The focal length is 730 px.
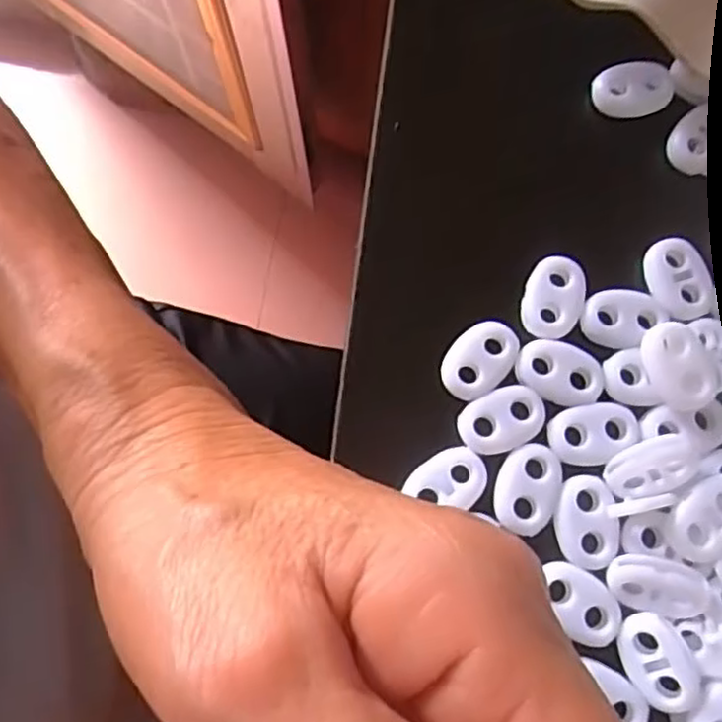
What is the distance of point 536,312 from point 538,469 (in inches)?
1.64

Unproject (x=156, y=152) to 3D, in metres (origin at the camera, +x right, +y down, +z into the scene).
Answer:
(-0.312, -0.318, 1.106)

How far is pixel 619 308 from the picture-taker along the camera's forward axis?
0.625 feet

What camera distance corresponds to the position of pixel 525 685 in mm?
105

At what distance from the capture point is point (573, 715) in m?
0.106

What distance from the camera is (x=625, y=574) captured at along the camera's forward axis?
172 mm

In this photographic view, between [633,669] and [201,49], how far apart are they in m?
0.765

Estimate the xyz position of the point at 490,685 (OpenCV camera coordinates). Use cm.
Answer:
(1.9, 4.7, 10.5)

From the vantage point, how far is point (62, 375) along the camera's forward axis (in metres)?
0.148

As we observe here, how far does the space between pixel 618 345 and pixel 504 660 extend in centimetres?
10.8

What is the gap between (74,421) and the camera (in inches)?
5.72

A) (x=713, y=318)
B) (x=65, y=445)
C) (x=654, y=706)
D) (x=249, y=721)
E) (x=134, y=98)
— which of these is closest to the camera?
(x=249, y=721)

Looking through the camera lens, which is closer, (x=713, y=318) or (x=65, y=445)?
(x=65, y=445)

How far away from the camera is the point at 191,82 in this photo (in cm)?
84.0

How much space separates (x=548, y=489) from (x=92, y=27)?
934mm

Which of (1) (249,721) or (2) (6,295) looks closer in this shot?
(1) (249,721)

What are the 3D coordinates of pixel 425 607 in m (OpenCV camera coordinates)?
(0.010, 0.037, 0.108)

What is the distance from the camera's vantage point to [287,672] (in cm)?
10.1

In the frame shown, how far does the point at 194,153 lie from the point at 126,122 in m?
0.119

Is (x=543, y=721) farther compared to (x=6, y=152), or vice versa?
(x=6, y=152)

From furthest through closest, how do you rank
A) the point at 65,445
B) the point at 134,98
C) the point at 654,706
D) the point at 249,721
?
the point at 134,98
the point at 654,706
the point at 65,445
the point at 249,721

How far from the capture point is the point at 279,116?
0.778m
